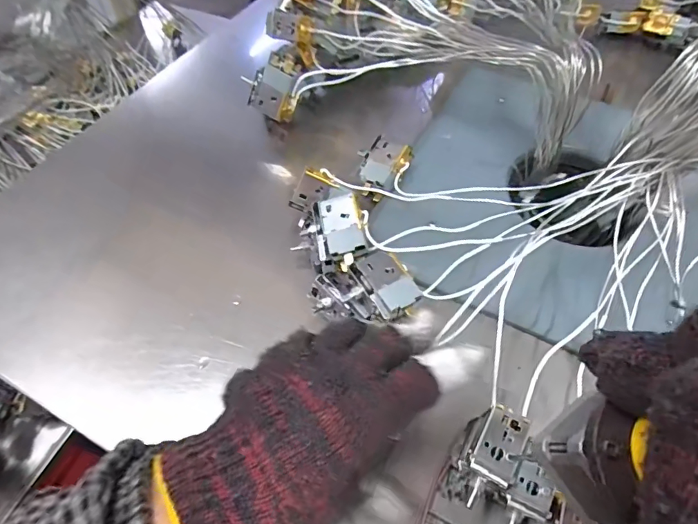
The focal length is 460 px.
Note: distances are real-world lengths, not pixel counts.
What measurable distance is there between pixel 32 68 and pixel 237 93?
17.02 inches

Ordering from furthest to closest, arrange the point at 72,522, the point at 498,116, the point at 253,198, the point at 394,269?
1. the point at 253,198
2. the point at 498,116
3. the point at 394,269
4. the point at 72,522

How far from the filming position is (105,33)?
85.6 centimetres

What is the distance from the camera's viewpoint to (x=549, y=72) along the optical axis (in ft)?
1.320

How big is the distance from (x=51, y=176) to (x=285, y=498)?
0.386 m

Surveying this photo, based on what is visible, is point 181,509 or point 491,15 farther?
point 491,15

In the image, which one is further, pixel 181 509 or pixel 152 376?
pixel 152 376

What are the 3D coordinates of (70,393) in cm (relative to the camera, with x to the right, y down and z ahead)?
(-29.6, 14.0, 48.9)

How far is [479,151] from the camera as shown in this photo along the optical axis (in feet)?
1.598

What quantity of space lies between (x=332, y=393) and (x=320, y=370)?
0.016 metres

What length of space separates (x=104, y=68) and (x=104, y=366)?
659 mm

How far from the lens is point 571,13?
603 mm

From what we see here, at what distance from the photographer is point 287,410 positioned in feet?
0.755

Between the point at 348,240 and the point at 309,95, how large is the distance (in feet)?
0.871

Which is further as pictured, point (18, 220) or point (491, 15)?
point (491, 15)

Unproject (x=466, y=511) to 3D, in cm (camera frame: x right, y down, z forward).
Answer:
(7.5, 16.0, 29.5)

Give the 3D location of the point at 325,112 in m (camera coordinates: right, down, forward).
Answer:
(-0.029, -0.186, 0.570)

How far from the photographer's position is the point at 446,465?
30.1 centimetres

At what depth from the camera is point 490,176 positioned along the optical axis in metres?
0.465

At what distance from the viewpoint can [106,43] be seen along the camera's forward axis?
866 millimetres

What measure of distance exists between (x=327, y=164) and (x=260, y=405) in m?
0.424

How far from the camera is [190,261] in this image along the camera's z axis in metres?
0.564

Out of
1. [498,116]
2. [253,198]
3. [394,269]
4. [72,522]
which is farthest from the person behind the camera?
[253,198]
